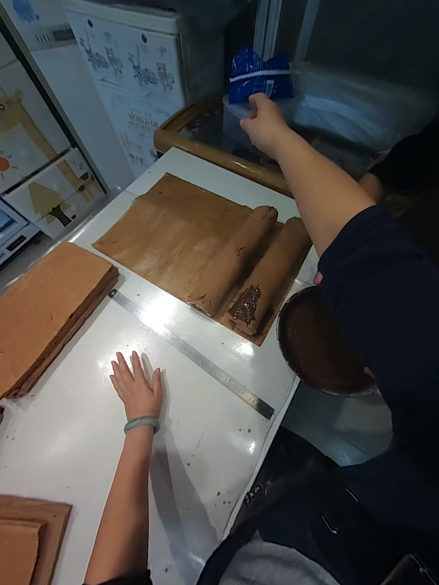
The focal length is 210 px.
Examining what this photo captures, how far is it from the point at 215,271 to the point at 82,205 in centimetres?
191.5

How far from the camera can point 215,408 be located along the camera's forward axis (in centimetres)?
48.2

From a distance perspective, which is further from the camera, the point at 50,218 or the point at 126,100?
the point at 50,218

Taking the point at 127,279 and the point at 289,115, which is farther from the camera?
the point at 289,115

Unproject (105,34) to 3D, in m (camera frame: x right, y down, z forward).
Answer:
(-0.495, -1.117, 0.895)

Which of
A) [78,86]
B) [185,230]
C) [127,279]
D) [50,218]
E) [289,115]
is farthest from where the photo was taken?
[50,218]

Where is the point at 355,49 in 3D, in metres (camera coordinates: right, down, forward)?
(0.573, -1.026, 0.871)

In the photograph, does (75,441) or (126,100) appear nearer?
(75,441)

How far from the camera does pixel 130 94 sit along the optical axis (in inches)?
42.78

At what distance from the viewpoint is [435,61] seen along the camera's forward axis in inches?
28.52

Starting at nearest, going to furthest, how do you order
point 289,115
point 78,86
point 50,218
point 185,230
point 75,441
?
point 75,441, point 185,230, point 289,115, point 78,86, point 50,218

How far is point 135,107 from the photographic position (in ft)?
3.730

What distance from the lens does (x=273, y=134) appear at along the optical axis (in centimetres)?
33.4

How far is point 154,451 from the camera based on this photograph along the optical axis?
1.487ft

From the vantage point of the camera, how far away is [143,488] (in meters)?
0.354

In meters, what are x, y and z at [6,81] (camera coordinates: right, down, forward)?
(-1.217, -1.206, 1.182)

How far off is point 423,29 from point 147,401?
57.89 inches

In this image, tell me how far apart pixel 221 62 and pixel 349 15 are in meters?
0.548

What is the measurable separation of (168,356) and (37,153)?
1851 millimetres

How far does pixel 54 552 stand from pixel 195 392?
0.360 meters

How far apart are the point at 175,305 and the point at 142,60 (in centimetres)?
111.1

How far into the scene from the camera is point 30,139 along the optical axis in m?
1.372

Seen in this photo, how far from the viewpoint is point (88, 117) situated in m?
1.405
